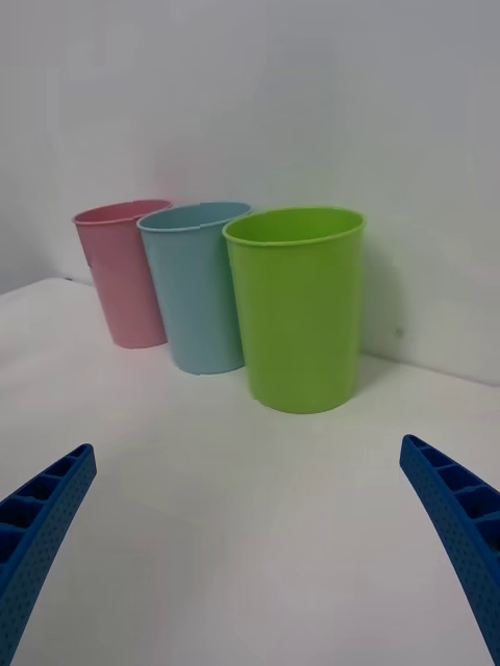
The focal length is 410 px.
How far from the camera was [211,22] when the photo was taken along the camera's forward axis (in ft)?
1.75

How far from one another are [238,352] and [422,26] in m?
0.43

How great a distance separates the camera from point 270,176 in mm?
585

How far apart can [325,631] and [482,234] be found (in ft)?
1.39

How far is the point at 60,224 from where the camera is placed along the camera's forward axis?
3.281ft

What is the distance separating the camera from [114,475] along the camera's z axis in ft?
1.49

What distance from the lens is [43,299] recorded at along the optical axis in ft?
3.23

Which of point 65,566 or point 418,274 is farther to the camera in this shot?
point 418,274

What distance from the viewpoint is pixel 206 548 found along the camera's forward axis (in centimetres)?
36.3

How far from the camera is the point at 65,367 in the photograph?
679 mm

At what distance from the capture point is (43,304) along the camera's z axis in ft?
3.14

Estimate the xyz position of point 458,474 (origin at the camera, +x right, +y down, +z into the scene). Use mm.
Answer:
(65, 42, 123)

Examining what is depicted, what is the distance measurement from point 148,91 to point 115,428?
0.53 metres

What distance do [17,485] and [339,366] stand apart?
393 mm

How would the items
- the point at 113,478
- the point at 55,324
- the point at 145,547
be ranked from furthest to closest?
the point at 55,324 > the point at 113,478 > the point at 145,547

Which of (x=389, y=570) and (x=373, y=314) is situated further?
(x=373, y=314)

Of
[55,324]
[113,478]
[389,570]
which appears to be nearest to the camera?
[389,570]

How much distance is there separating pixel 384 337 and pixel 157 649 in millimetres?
458

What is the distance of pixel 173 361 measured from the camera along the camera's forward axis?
662 millimetres

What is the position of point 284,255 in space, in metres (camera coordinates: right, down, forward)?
(0.039, -0.081, 0.410)

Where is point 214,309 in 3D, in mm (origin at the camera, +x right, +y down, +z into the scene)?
(-43, -37, 565)

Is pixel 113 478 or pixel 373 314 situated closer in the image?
pixel 113 478

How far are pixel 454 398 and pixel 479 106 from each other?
1.070ft
